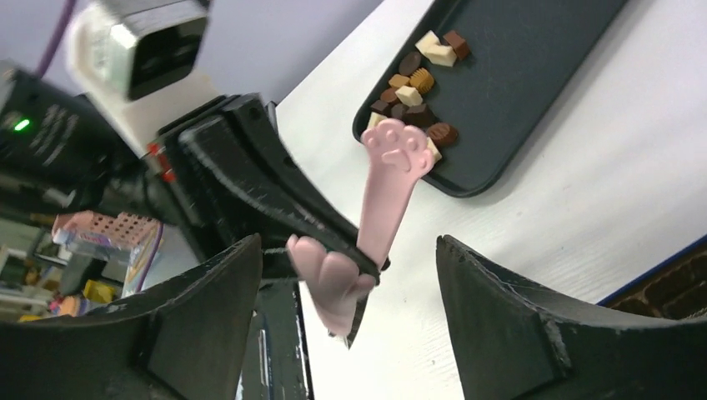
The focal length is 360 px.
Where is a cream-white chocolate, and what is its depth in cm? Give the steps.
Pixel: (440, 54)
Endpoints: (422, 53), (456, 57)
Size in the image = sqrt((456 - 422)^2 + (57 - 53)^2) = 34 px
Real size: about 4.4 cm
Depth = focal length * real size / size in the image = 360 * 4.4 / 34 = 46.6 cm
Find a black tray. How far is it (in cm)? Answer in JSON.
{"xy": [531, 37], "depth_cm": 38.9}
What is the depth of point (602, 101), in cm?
31.4
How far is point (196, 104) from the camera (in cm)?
19.0
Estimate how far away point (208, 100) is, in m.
0.20
